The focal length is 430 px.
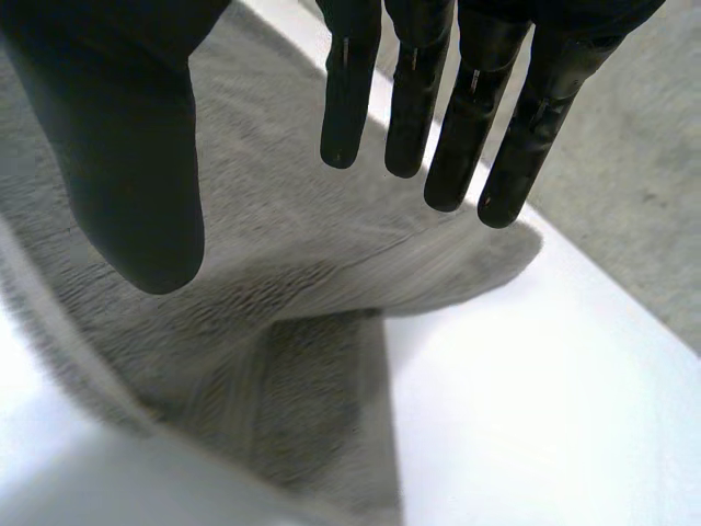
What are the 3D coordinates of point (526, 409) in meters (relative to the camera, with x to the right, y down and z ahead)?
(0.119, 0.100, 0.285)

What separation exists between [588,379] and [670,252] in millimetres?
312

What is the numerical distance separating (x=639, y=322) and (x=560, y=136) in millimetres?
258

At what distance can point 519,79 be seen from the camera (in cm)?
58.2

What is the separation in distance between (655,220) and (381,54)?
1.490ft

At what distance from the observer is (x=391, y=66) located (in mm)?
672

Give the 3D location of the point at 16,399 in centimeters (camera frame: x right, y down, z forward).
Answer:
(-12.1, 5.1, 15.7)

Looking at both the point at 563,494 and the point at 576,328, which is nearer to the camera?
the point at 563,494

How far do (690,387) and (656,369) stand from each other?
0.206ft

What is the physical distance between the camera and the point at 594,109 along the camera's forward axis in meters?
0.547

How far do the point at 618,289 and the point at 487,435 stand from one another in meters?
0.422

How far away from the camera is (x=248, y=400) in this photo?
0.648 ft

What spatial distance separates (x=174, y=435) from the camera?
6.86 inches

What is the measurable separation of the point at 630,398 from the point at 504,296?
141 millimetres

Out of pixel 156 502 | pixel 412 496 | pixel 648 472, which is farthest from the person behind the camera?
pixel 648 472

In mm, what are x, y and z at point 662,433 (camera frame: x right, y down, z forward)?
(265, 146, 359)

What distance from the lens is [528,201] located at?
623 millimetres

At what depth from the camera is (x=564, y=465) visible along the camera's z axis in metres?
0.269

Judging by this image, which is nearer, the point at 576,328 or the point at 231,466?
the point at 231,466

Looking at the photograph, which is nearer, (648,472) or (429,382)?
(429,382)

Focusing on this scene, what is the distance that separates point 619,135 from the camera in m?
0.541

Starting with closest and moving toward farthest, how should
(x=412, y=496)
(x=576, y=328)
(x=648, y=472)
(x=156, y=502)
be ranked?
(x=156, y=502)
(x=412, y=496)
(x=648, y=472)
(x=576, y=328)

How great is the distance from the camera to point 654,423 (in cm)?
36.3
